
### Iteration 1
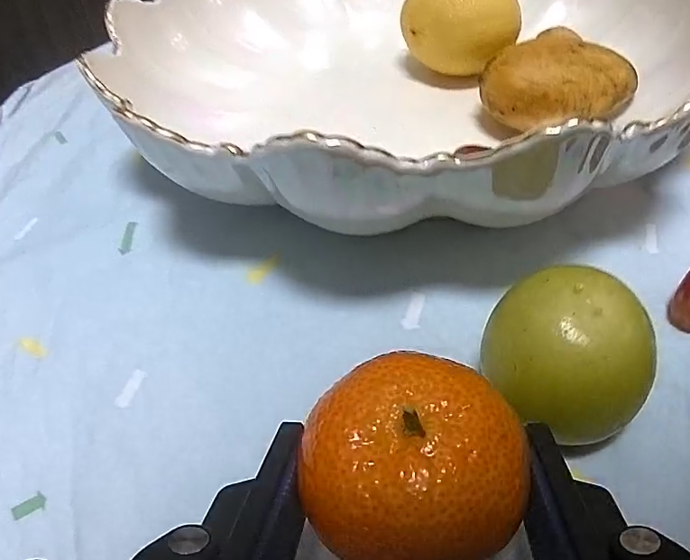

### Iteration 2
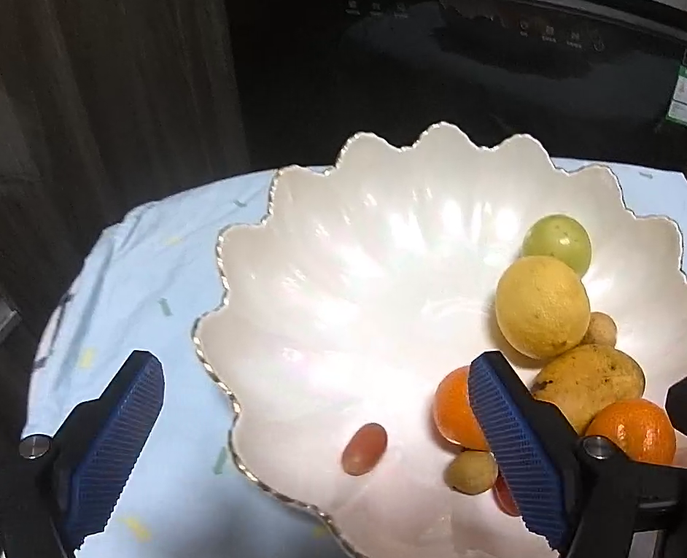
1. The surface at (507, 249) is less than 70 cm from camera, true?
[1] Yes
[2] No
1
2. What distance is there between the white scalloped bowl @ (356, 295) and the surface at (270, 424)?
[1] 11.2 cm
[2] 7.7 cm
1
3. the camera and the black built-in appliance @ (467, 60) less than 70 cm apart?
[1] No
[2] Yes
2
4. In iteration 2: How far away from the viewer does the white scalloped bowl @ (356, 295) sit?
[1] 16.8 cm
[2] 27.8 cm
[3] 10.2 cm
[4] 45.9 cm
2
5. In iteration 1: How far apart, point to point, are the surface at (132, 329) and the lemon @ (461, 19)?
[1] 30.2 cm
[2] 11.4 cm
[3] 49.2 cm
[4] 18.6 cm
4
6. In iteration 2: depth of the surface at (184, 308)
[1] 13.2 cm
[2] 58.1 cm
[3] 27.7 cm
3
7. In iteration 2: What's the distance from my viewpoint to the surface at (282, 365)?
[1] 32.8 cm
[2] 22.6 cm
2
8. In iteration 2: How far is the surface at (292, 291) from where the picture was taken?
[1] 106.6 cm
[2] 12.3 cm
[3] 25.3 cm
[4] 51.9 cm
3
